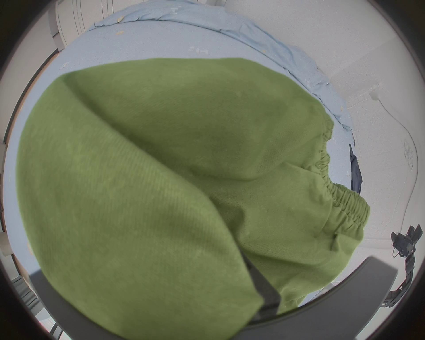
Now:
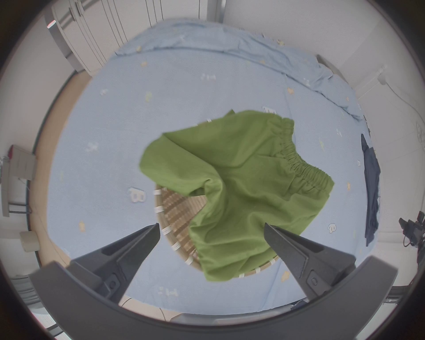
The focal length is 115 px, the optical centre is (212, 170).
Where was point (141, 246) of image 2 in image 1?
on the gripper
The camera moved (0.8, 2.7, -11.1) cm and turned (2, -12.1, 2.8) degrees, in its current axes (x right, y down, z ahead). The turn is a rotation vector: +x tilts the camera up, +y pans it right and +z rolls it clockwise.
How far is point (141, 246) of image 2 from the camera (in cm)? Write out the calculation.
Same point in image 1: it moves with the camera, so can't triangulate
Depth by eye ~ 6.0 cm
